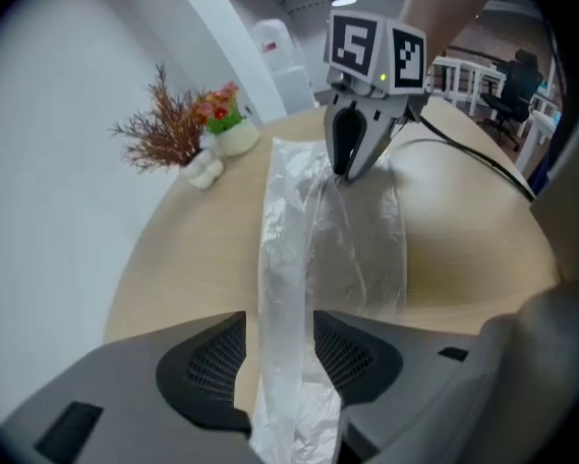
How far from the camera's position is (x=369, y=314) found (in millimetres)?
122

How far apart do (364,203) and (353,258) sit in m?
0.075

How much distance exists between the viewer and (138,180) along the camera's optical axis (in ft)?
1.370

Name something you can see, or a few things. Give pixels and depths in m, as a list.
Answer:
- bag (291, 263): 0.180 m

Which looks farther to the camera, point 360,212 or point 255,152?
point 255,152

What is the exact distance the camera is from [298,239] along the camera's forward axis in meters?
0.193

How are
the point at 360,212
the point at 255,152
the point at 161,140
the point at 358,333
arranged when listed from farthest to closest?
the point at 255,152, the point at 161,140, the point at 360,212, the point at 358,333

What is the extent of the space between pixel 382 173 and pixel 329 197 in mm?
85

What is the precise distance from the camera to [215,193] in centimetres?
35.7

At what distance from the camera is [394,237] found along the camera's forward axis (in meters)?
0.149

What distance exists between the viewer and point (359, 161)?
0.589ft

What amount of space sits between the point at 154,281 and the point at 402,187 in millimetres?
510

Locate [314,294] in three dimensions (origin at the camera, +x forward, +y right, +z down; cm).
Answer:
(15.1, 2.7, 6.4)

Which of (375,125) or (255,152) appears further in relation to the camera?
(255,152)

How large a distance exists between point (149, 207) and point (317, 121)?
654mm

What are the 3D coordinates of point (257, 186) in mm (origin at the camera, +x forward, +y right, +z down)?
(294, -62, -90)

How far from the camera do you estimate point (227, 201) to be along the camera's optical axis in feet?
1.020

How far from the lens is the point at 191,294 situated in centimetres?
21.4
